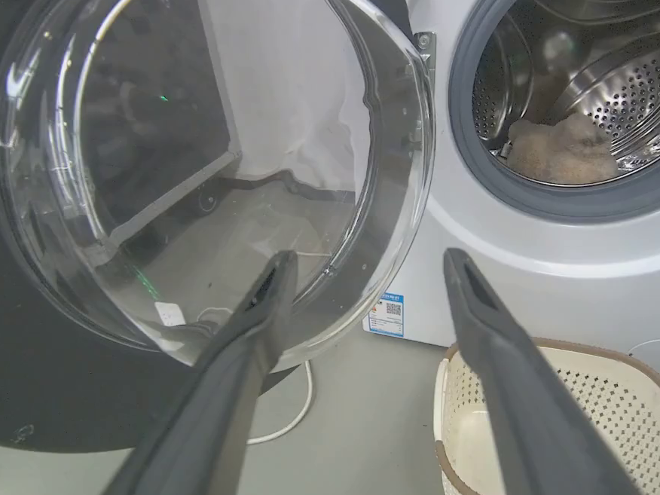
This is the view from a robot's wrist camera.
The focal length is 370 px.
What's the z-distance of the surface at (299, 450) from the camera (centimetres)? That's 59.7 centimetres.
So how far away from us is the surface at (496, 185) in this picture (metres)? Roughly 0.480 metres from the viewpoint.
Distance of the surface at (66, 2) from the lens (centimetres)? The surface at (66, 2) sits about 18.2 centimetres away.
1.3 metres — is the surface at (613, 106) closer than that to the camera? Yes.
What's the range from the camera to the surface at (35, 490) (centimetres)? I'd say 61.1 centimetres.
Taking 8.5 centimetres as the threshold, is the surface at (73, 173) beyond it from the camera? Yes.
